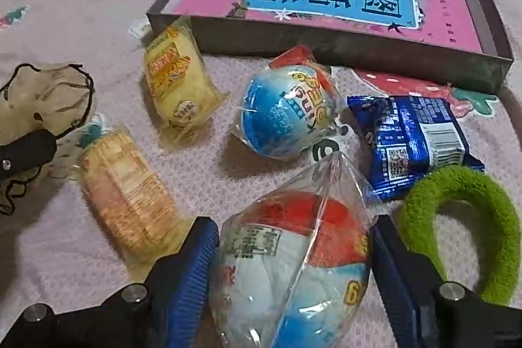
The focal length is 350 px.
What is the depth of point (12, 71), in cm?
24.4
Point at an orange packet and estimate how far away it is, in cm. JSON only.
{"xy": [126, 192], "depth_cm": 16.7}
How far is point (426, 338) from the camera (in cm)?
6.2
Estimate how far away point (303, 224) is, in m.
0.097
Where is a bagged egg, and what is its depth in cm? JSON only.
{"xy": [292, 272], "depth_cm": 8.8}
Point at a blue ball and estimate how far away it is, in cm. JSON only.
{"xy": [287, 111], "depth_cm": 17.8}
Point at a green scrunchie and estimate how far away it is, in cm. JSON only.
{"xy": [475, 232], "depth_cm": 16.8}
